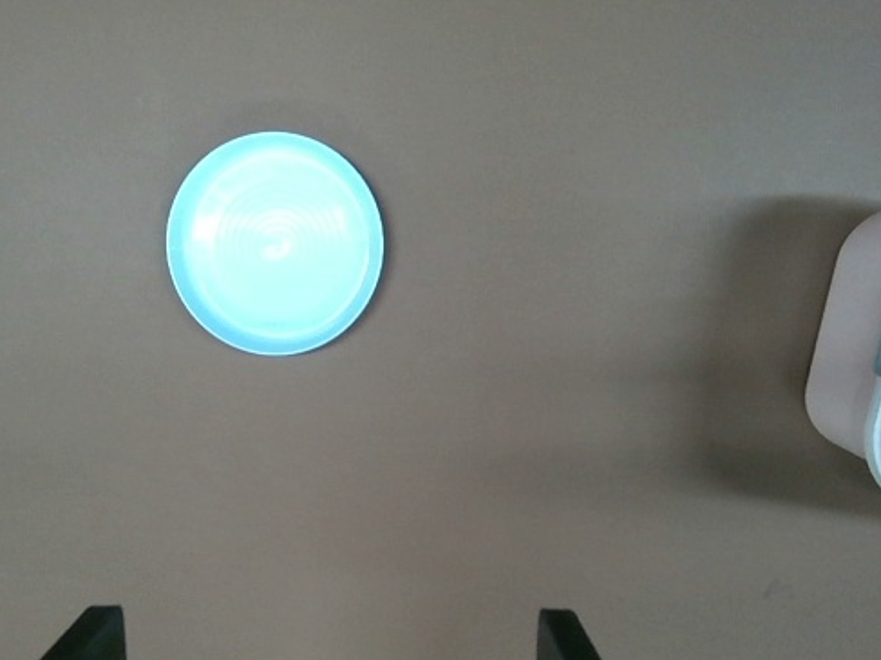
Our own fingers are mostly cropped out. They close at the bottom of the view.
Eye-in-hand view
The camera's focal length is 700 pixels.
To touch the container at (x=878, y=384), the robot must shift its gripper 33.4 cm to the right, 3.7 cm up and 28.7 cm forward.
